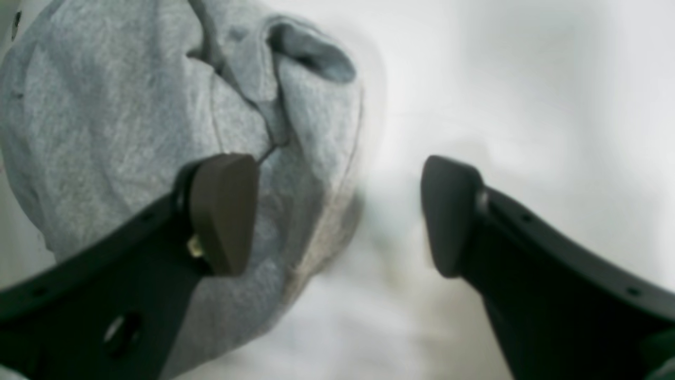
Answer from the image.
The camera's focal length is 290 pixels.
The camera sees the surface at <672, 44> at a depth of 11.5 cm.
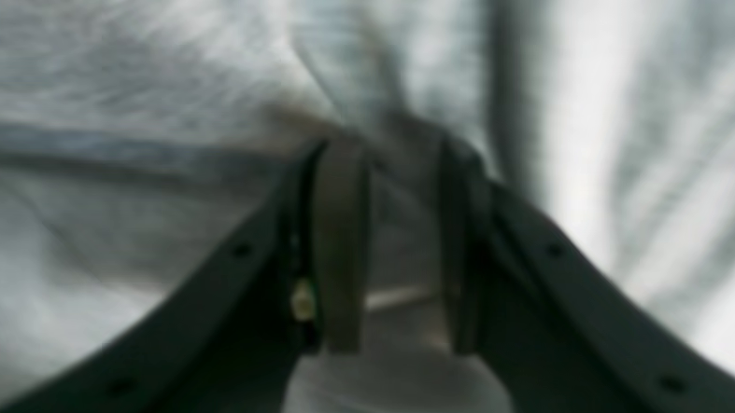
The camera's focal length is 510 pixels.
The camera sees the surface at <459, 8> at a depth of 10.7 cm.
